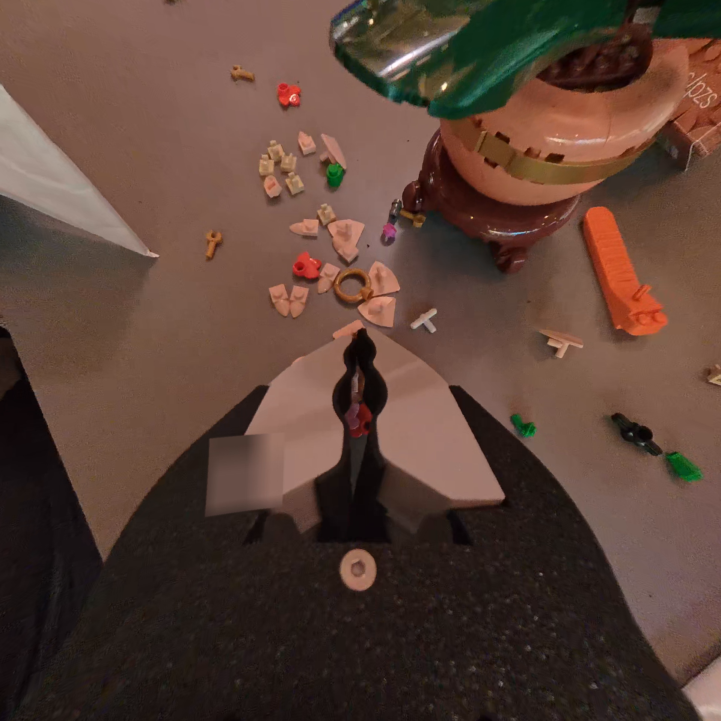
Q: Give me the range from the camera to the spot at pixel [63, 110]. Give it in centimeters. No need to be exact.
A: 18 cm
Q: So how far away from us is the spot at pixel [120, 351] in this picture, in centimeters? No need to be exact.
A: 15 cm
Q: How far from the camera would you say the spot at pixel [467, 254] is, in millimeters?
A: 164 mm
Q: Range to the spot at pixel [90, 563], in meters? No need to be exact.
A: 0.22 m
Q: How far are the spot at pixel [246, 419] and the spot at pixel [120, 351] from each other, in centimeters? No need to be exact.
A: 11 cm
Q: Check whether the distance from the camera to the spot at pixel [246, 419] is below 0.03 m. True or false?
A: false
